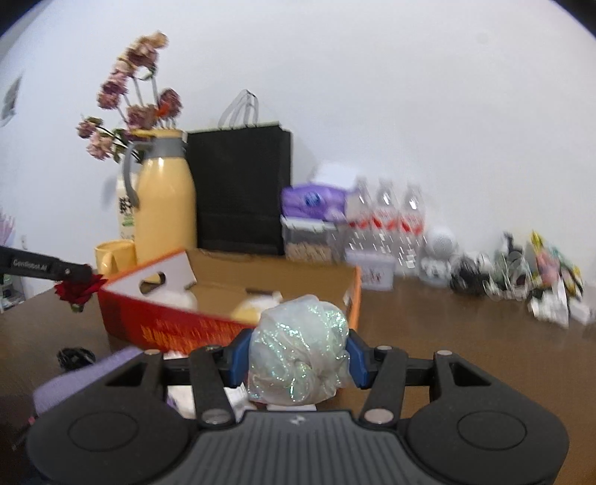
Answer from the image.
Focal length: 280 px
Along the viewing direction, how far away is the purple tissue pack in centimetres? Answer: Approximately 53.2 centimetres
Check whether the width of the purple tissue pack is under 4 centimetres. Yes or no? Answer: No
